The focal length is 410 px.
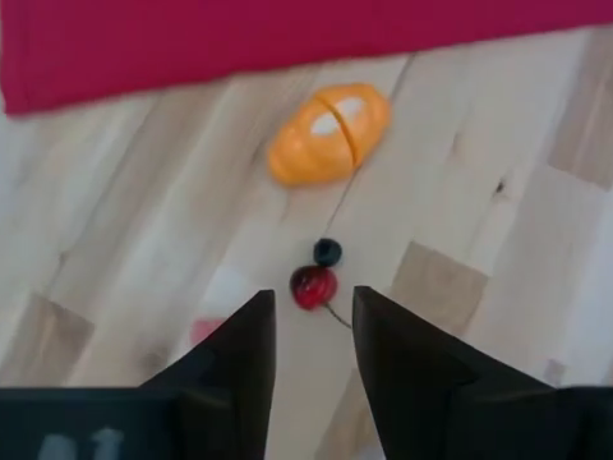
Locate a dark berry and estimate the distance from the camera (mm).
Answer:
(327, 251), 212 mm

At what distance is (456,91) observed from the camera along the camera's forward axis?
0.245 m

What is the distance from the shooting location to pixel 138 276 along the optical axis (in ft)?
0.704

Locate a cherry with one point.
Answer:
(310, 286)

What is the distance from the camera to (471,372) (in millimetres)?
64

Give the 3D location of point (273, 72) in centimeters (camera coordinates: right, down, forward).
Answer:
(-1.9, -9.2, 24.0)

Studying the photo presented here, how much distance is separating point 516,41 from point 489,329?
16.8 centimetres

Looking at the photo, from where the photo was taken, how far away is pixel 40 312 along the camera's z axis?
20.8 cm

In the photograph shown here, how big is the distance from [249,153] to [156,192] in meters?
0.056

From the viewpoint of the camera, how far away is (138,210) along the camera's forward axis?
221mm

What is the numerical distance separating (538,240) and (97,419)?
244 mm

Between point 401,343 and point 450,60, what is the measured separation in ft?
0.724

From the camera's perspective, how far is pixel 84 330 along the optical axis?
0.681ft

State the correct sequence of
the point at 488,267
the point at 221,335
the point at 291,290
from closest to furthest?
the point at 221,335, the point at 291,290, the point at 488,267

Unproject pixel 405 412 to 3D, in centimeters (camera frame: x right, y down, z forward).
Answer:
(1.7, 3.2, 7.4)

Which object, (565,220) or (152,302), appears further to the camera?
(565,220)

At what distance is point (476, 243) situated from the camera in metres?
0.230

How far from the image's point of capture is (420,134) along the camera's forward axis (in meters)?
0.239

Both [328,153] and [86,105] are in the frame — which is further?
[86,105]
